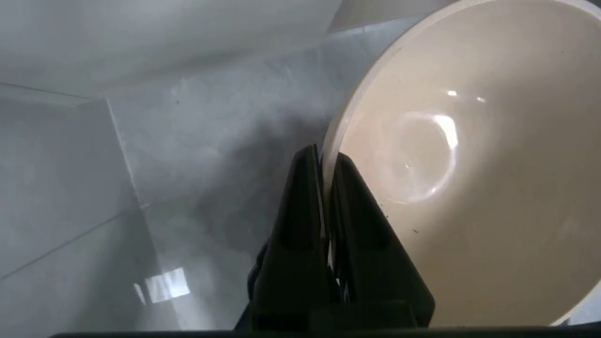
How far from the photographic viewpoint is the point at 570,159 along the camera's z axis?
142 mm

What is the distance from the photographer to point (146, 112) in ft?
2.036

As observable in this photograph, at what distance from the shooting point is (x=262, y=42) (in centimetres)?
40.6

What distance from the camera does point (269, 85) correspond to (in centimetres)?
63.8

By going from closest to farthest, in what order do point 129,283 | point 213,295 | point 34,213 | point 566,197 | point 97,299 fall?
point 566,197, point 34,213, point 97,299, point 129,283, point 213,295

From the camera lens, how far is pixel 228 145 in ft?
2.143

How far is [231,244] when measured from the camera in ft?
2.299

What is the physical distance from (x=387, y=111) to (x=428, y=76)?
0.080 ft

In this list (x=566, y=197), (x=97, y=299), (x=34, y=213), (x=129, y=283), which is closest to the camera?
(x=566, y=197)

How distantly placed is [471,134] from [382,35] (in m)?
0.560

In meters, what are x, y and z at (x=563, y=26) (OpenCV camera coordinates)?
(0.099, -0.055, 0.115)

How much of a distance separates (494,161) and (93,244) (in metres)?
0.577

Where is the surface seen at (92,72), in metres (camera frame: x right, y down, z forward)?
(-0.247, -0.120, 0.363)

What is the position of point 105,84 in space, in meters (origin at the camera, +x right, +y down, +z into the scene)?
(-0.274, -0.127, 0.432)

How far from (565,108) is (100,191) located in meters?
0.634

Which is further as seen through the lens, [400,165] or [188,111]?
[188,111]

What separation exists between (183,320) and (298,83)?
607 mm

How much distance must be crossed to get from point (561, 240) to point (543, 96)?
0.068 m

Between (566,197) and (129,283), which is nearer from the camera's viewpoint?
(566,197)

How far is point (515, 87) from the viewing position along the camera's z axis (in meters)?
0.146

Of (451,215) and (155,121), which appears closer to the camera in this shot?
(451,215)

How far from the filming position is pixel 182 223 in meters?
0.675

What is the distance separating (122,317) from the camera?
0.543 metres
